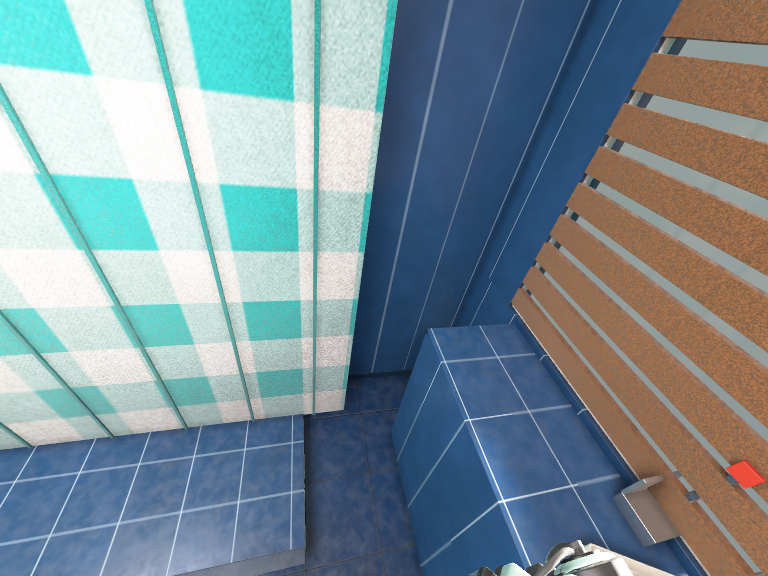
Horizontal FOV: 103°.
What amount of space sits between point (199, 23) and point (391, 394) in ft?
5.648

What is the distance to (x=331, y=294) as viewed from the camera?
104.6cm

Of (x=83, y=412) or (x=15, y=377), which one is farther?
(x=83, y=412)

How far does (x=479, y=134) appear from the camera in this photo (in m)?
1.044

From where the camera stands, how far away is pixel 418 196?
1.151 metres

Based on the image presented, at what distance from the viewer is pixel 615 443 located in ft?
2.698

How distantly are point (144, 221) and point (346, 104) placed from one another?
1.867ft

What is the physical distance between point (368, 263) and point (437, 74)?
69.7 cm

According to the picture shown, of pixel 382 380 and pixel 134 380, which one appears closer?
pixel 134 380

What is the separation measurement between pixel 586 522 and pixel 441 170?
1076 mm

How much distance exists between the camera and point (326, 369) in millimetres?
1321

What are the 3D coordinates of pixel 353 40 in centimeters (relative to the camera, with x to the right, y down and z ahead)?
(-6.1, -49.3, 61.5)

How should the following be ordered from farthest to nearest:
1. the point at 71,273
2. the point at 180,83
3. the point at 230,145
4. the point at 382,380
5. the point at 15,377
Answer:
the point at 382,380 → the point at 15,377 → the point at 71,273 → the point at 230,145 → the point at 180,83

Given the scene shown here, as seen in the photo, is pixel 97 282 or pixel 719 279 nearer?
pixel 719 279

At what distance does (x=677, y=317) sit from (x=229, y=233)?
43.00 inches

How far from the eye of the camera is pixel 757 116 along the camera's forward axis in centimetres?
55.5

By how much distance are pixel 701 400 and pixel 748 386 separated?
0.286 ft

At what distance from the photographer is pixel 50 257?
774mm

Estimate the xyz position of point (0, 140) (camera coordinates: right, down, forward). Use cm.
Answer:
(-75.2, -28.9, 60.5)

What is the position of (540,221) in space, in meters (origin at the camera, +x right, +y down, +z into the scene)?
(0.547, -0.232, 1.079)

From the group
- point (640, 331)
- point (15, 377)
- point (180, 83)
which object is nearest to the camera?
point (180, 83)

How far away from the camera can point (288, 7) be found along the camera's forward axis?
1.853 feet

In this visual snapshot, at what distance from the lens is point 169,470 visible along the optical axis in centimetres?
126.2
